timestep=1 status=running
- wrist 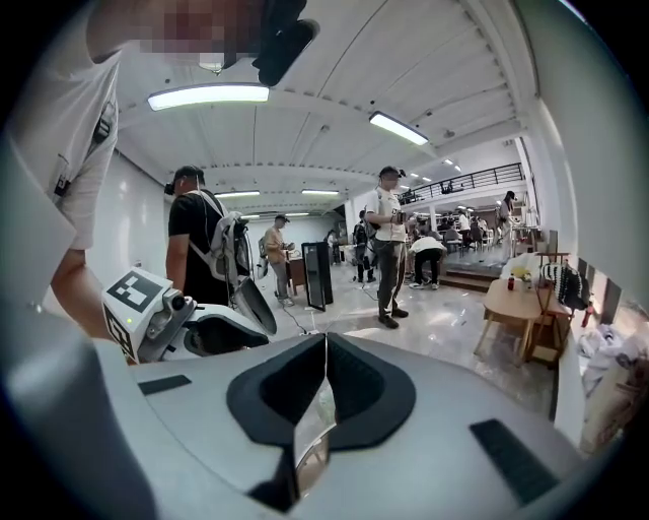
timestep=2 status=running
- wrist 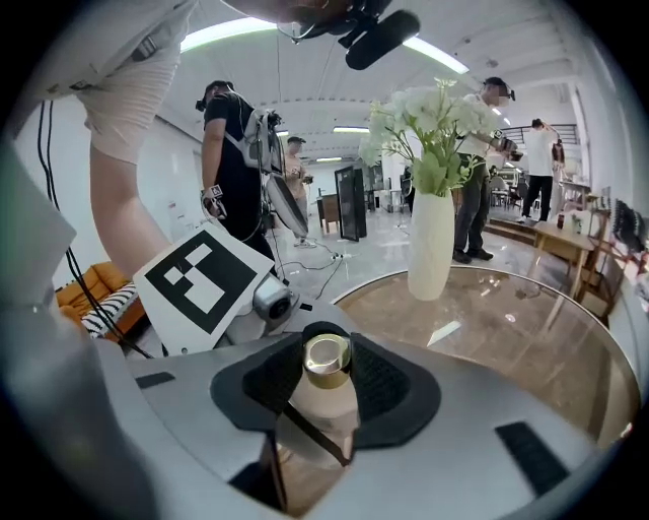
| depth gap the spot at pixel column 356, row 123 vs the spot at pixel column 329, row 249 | 1.35 meters |
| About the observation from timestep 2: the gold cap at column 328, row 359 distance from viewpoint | 0.10 meters |
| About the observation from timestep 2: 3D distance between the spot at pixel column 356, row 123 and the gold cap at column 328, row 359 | 5.22 meters |
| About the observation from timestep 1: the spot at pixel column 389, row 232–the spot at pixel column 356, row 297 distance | 1.52 meters |
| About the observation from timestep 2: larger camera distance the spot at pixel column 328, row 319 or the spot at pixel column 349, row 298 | the spot at pixel column 349, row 298 |
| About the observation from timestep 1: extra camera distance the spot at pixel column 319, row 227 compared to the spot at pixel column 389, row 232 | 3.45 meters |
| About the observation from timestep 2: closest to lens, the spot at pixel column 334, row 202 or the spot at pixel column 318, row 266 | the spot at pixel column 318, row 266 |
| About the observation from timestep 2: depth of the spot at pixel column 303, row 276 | 1.49 meters |
